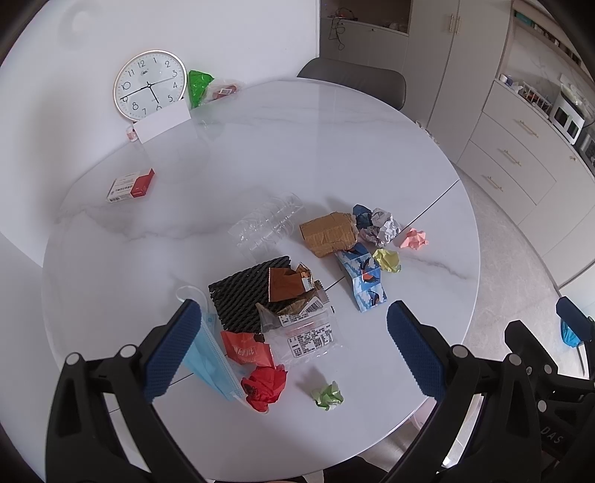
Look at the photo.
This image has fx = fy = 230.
From where the camera is, is the spot at (265, 149) the more distant one compared to the spot at (204, 210)?
Answer: yes
What's the depth to the spot at (349, 245)? In centimetres, please.
Answer: 32.8
Depth estimate for the spot at (209, 67), please. In centimetres, please.
Answer: 60.0
Looking at this photo, what's the depth of the spot at (369, 224)? In centimetres, please.
Answer: 35.9
Along the viewing direction, how far away is the spot at (430, 355)? In centimetres, please.
Answer: 6.4
